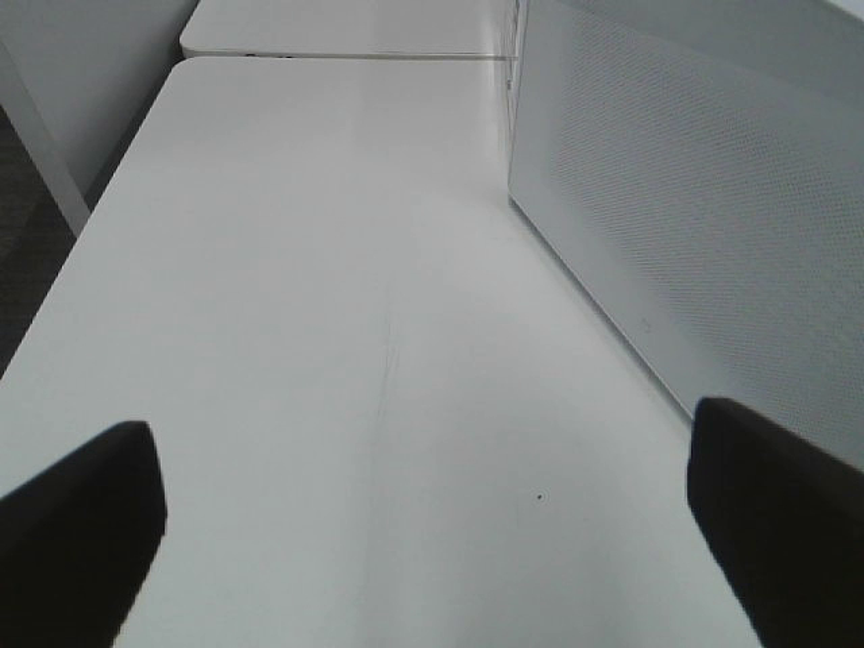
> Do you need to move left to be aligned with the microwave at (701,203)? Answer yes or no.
No
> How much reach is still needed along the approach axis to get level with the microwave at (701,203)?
About 0.232m, forward only.
